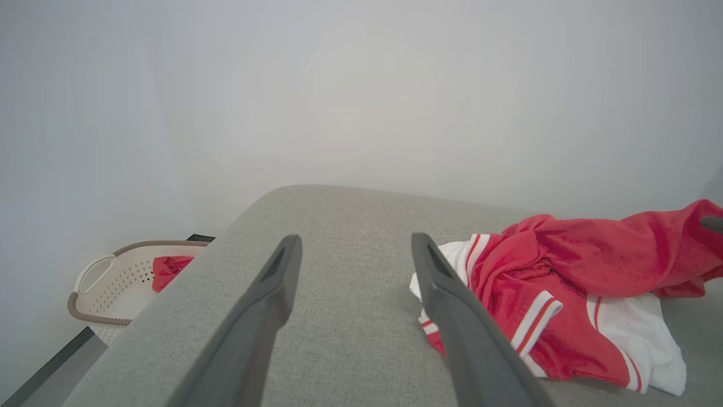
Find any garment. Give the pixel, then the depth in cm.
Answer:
(565,282), 27 centimetres
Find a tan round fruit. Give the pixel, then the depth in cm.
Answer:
This photo doesn't show any tan round fruit.
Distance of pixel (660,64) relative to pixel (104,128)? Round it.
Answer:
~116 centimetres
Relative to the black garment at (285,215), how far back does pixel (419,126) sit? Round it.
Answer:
I don't see any black garment in this image.
